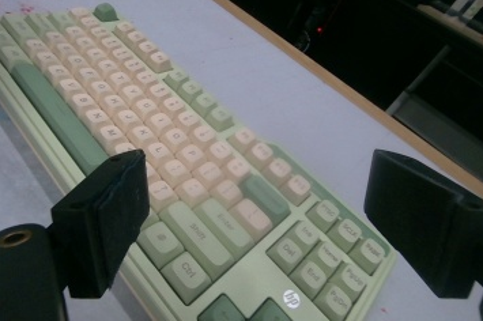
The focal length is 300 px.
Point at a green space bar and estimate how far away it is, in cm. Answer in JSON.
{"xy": [86, 153], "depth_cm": 18.5}
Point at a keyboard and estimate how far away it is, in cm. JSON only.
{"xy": [255, 249], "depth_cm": 18.2}
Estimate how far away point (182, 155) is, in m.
0.21
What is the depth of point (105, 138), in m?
0.20
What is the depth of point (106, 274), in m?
0.07
